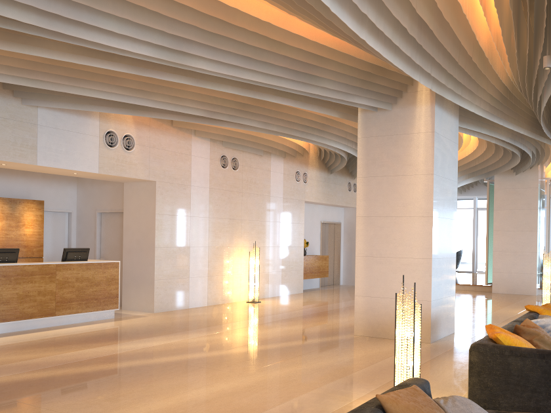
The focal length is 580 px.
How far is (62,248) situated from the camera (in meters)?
13.0

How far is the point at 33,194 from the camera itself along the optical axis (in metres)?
12.3

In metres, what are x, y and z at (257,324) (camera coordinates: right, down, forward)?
(-0.32, 2.07, 10.14)

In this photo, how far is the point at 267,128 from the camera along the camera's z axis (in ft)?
35.2

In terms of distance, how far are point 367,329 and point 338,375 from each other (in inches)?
108

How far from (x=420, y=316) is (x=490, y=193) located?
1393 centimetres

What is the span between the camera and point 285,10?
6318mm

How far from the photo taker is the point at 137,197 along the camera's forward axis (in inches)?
468

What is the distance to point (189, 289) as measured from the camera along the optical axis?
12.4 metres

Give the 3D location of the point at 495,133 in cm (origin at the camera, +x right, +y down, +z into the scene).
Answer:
(415, -138, 1090)

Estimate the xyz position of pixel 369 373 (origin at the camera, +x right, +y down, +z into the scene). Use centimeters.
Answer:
(106, 189, 643)

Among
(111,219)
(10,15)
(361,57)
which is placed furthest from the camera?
(111,219)

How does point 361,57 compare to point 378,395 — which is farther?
point 361,57

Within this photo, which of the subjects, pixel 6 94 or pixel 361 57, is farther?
pixel 6 94

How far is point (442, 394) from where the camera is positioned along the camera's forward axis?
5.53 m

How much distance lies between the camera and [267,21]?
6860 millimetres

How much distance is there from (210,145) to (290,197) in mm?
3527

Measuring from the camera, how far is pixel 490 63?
25.7ft

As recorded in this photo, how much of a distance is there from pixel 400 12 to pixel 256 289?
880cm

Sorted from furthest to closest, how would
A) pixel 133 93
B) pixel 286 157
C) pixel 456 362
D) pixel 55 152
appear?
pixel 286 157
pixel 55 152
pixel 133 93
pixel 456 362

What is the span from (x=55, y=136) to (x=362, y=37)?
19.5 ft

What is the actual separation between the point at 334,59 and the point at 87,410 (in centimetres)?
511

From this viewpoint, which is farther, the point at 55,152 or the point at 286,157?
the point at 286,157
